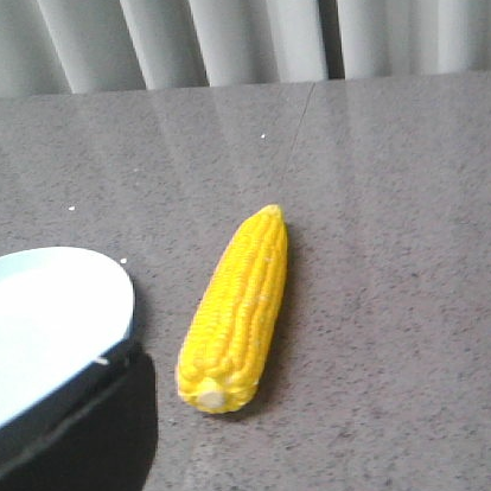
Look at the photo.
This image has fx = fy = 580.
- Sideways, where's the corn compared to the fingertips?
- 63 mm left
- please estimate depth for the corn
- 321 mm
